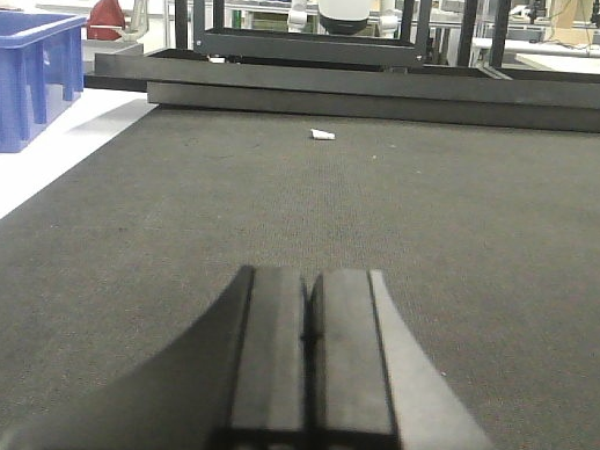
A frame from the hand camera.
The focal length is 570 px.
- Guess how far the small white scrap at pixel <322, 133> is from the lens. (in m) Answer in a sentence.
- It's 0.815 meters away.
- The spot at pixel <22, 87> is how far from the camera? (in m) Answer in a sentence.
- I'd say 0.777 meters.
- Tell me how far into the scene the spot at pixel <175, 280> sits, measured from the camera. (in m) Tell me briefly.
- Roughly 0.426 meters.
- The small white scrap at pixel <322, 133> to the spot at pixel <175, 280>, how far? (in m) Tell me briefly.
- roughly 0.442 meters
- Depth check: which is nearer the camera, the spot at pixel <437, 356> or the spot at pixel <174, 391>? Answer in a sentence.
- I'd say the spot at pixel <174, 391>.
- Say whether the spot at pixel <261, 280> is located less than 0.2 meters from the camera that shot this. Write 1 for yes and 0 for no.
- 1
